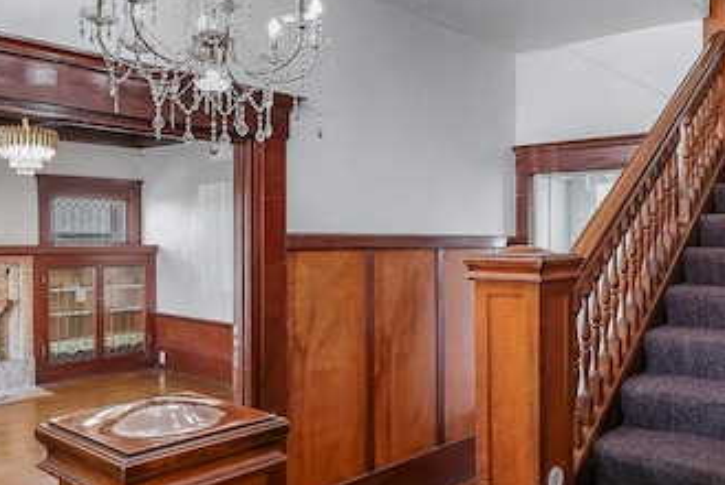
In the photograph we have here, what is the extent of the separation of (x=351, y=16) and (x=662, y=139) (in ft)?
5.34

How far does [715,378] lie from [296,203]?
6.23ft

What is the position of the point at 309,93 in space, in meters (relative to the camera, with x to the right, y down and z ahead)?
(-0.24, -0.70, 3.23)

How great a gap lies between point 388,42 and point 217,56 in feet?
5.70

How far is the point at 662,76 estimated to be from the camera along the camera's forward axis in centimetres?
392

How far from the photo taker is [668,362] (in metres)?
2.44

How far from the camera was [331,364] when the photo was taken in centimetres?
339

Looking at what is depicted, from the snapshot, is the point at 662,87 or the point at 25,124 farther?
the point at 25,124

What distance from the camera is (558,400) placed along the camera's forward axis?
1.92 m

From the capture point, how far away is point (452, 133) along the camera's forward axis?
403 centimetres

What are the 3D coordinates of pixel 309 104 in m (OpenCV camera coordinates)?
(-0.24, -0.65, 3.23)

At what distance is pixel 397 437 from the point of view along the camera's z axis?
12.2 feet

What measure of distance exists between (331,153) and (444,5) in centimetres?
105

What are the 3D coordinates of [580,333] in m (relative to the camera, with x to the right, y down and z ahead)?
(0.71, 0.30, 2.18)

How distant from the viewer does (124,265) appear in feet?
24.2

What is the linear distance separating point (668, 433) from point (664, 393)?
130 mm

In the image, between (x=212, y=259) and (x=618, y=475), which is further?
(x=212, y=259)

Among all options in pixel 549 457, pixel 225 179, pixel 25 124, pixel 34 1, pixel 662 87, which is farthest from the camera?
pixel 225 179

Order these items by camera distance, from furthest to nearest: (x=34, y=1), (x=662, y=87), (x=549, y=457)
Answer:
(x=662, y=87), (x=34, y=1), (x=549, y=457)

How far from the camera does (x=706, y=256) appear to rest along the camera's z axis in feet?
9.06

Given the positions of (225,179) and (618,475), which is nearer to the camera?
(618,475)

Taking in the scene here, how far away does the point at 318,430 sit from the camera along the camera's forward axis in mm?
3322

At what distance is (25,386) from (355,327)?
14.7ft
